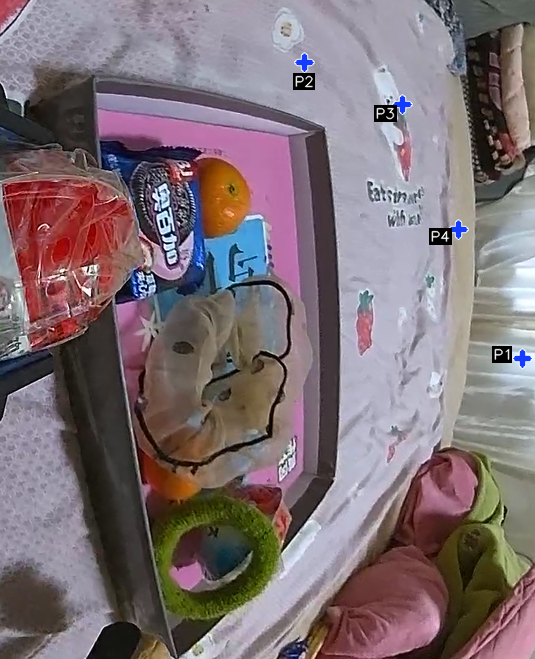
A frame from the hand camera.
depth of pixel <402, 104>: 56 centimetres
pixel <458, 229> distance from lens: 115 centimetres
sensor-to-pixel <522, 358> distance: 252 centimetres
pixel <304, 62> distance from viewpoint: 32 centimetres
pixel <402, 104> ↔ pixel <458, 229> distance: 68 centimetres
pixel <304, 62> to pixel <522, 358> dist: 276 centimetres
